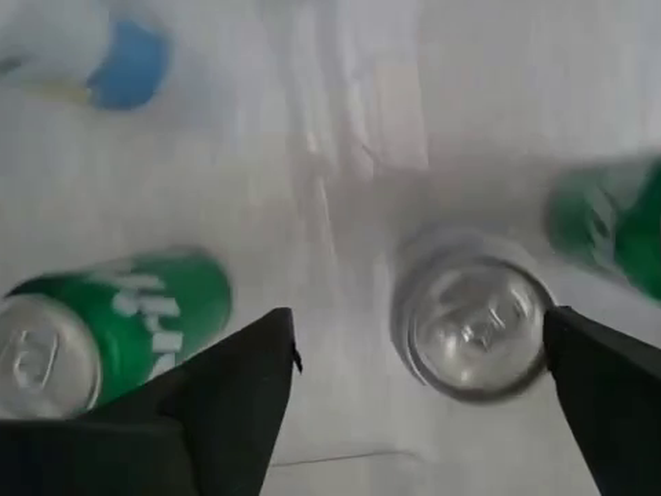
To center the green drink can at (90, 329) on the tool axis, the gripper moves 12 centimetres left and 3 centimetres down.
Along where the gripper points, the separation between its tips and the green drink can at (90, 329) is 5 centimetres.
